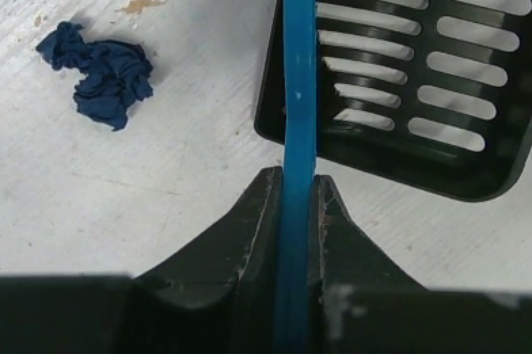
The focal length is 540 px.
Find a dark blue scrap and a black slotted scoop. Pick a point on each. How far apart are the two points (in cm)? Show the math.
Dark blue scrap: at (116, 67), depth ≈ 20.2 cm
Black slotted scoop: at (447, 35), depth ≈ 23.9 cm
Difference across the image ≈ 13.6 cm
Depth difference = 23.9 - 20.2 = 3.7 cm
Distance = √(difference across the image² + depth difference²) = √(13.6² + 3.7²) = 14.1 cm
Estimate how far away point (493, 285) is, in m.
0.309
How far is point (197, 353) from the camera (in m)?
0.049
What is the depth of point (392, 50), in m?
0.241
